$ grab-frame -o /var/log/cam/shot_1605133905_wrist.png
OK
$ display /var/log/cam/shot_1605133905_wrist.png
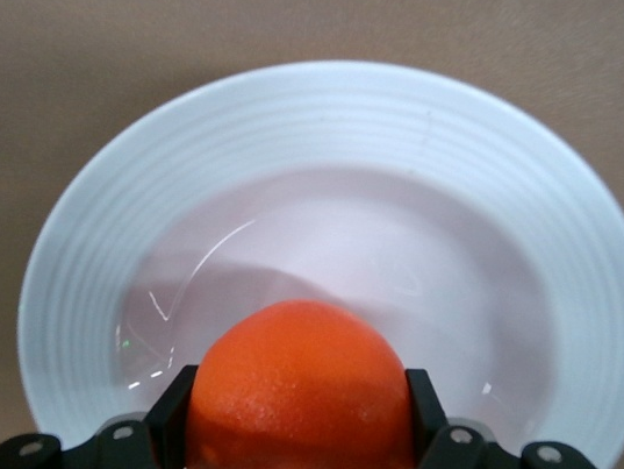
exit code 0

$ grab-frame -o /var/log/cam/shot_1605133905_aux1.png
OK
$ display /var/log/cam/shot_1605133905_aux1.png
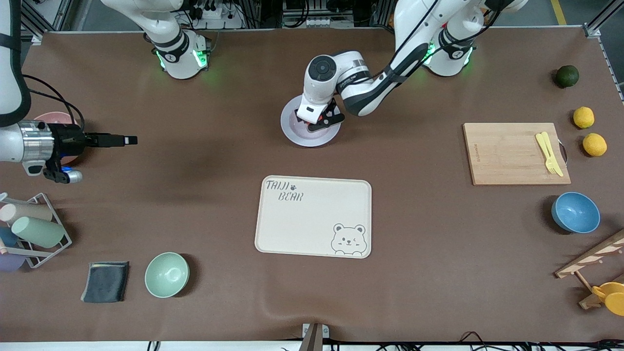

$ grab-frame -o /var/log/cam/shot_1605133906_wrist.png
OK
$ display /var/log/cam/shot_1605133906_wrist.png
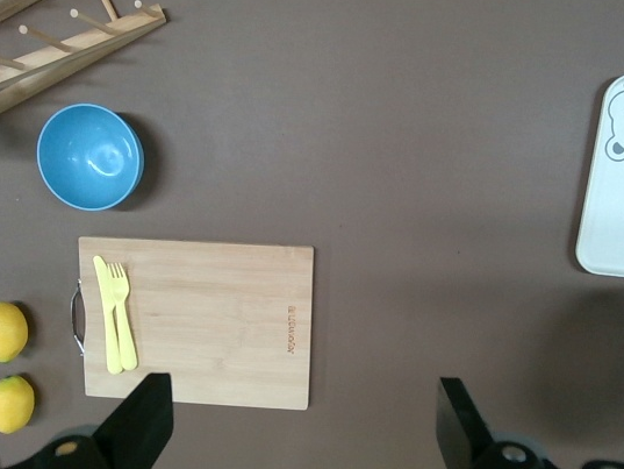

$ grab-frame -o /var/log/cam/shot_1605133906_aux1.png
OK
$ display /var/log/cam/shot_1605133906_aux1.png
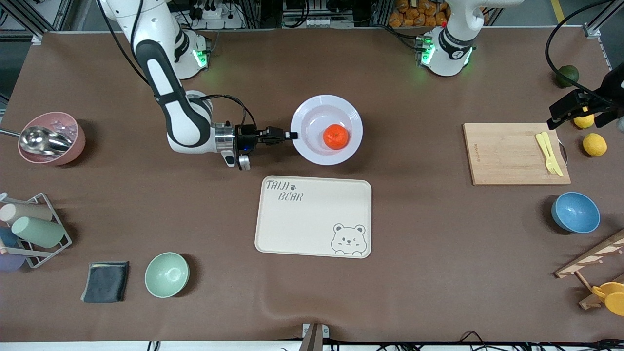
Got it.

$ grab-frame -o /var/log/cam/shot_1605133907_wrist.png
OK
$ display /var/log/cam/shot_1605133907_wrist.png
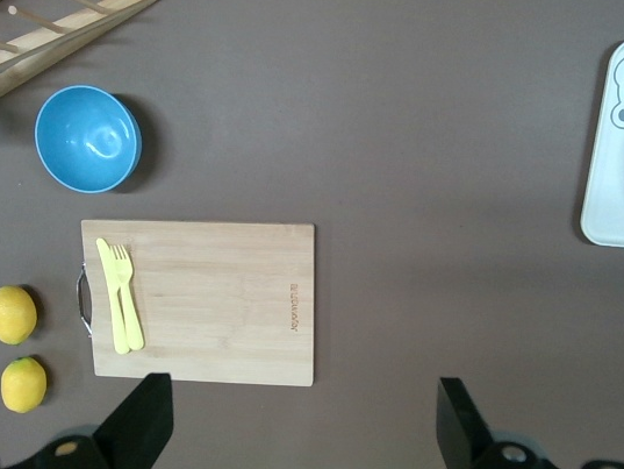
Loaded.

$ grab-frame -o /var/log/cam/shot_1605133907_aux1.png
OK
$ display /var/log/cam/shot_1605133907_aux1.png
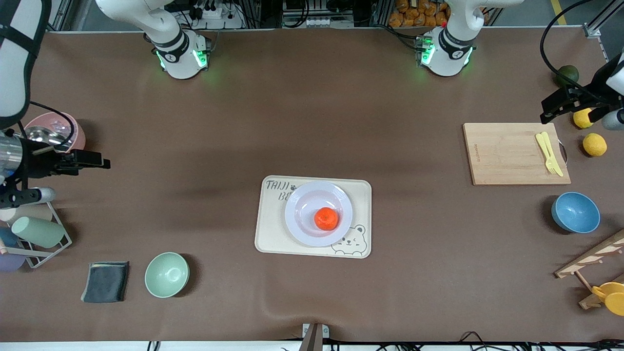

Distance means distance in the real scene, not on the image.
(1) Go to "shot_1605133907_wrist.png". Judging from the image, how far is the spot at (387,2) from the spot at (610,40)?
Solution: 287 mm
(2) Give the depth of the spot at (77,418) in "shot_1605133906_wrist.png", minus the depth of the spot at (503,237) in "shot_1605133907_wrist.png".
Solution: 91 mm
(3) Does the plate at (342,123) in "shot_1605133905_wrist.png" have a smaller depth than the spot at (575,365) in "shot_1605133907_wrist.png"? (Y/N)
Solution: Y
